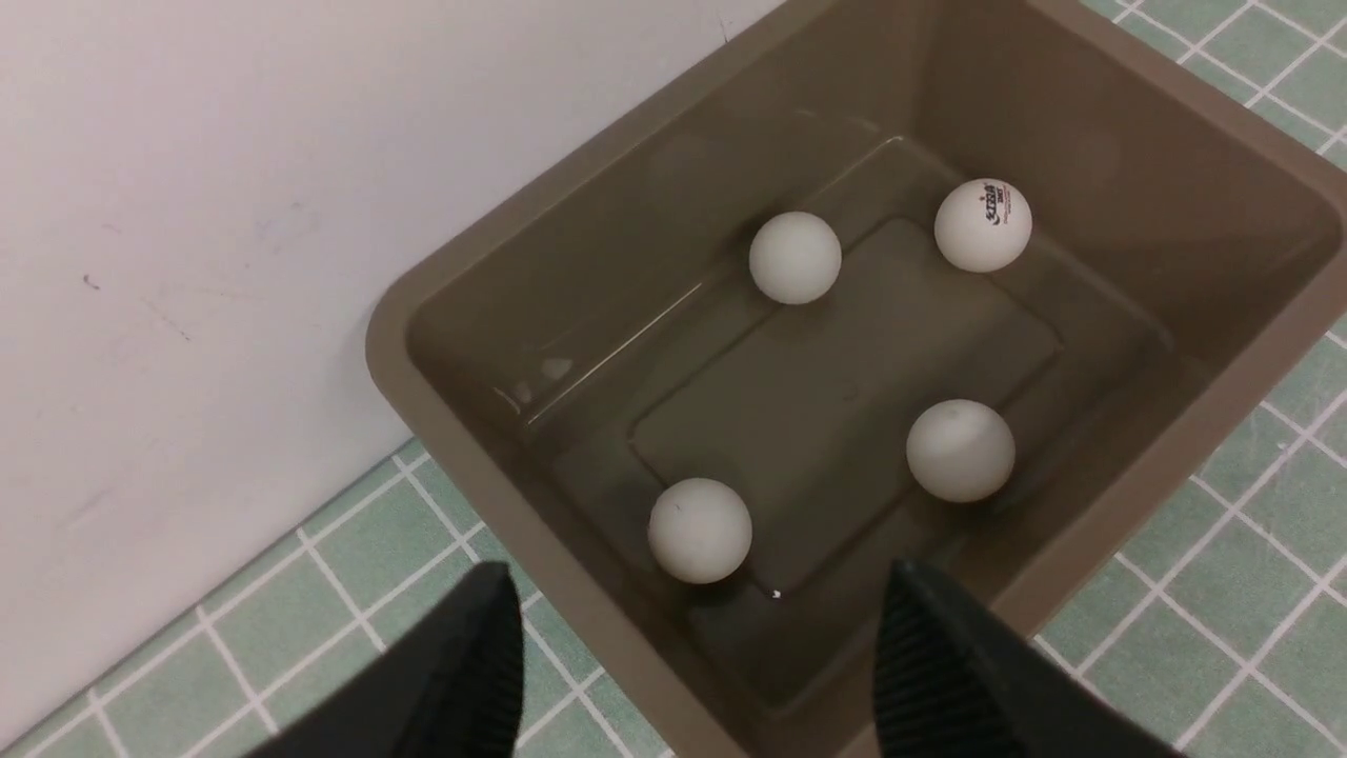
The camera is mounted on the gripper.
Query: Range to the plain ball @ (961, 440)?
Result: It's 36 cm away.
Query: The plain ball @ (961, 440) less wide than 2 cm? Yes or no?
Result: No.
